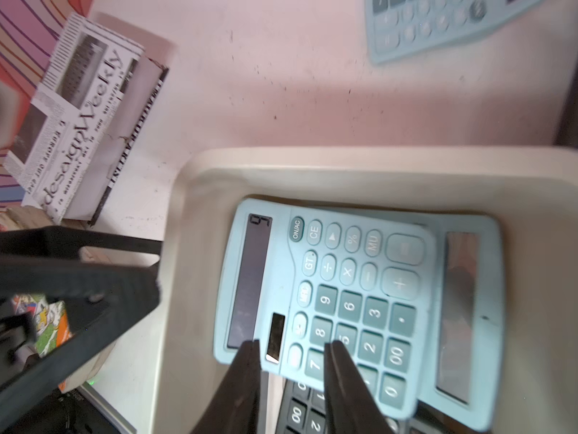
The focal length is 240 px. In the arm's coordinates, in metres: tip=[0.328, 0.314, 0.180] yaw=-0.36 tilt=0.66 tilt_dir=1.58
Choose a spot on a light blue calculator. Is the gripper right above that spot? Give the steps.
Light blue calculator: at (388, 282)
Where the gripper would land: (329, 310)
Offset right in the picture ~ 0.041 m
Offset up in the picture ~ 0.020 m
Picture right, in the arm's axes = (cos(yaw), sin(yaw)) = (cos(-0.36), sin(-0.36)) = (0.936, -0.352)
Picture up, in the arm's axes = (-sin(yaw), cos(yaw)) = (0.352, 0.936)
Move = offset right * picture right + offset up * picture up = 0.041 * (0.936, -0.352) + 0.020 * (0.352, 0.936) = (0.045, 0.004) m
Target = tip + move = (0.328, 0.314) + (0.045, 0.004) = (0.373, 0.318) m
Distance to move = sqrt(0.045**2 + 0.004**2) = 0.045 m
Lined up (within 0.02 m)? 0.045 >= 0.02, so no
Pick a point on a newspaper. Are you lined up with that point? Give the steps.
Newspaper: at (80, 89)
Where the gripper would land: (329, 310)
Offset right in the picture ~ -0.350 m
Offset up in the picture ~ 0.250 m
Picture right, in the arm's axes = (cos(yaw), sin(yaw)) = (cos(-0.36), sin(-0.36)) = (0.936, -0.352)
Picture up, in the arm's axes = (-sin(yaw), cos(yaw)) = (0.352, 0.936)
Move = offset right * picture right + offset up * picture up = -0.350 * (0.936, -0.352) + 0.250 * (0.352, 0.936) = (-0.240, 0.357) m
Target = tip + move = (0.328, 0.314) + (-0.240, 0.357) = (0.088, 0.671) m
Distance to move = sqrt((-0.240)**2 + 0.357**2) = 0.430 m
Lined up (within 0.02 m)? 0.430 >= 0.02, so no
